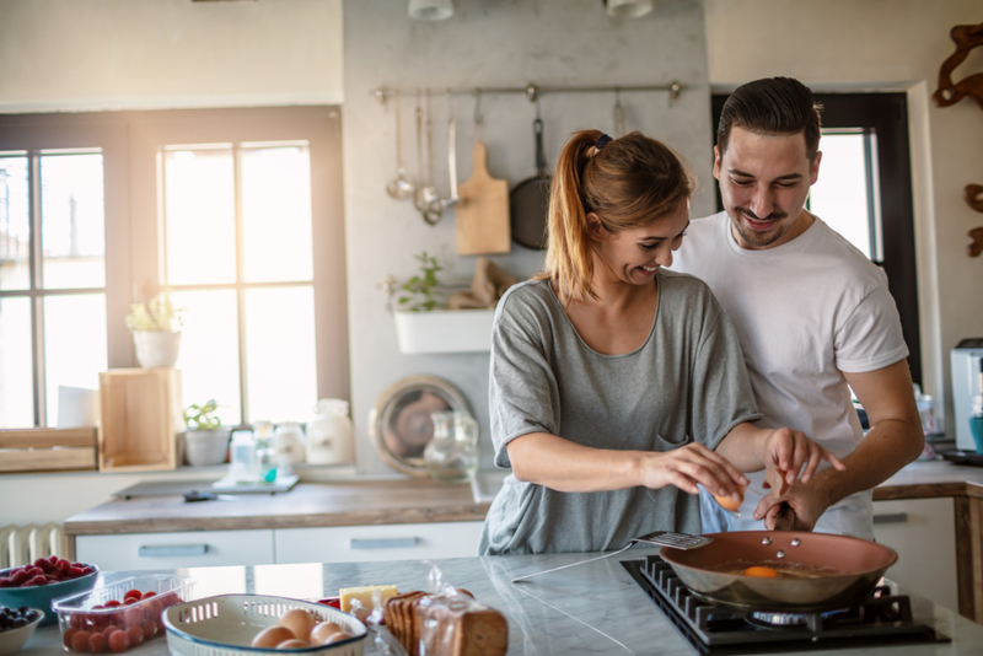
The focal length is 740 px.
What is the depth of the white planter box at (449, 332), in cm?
256.2
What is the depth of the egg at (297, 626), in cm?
86.9
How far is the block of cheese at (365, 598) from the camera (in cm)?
101.7
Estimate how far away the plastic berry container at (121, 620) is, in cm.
97.2
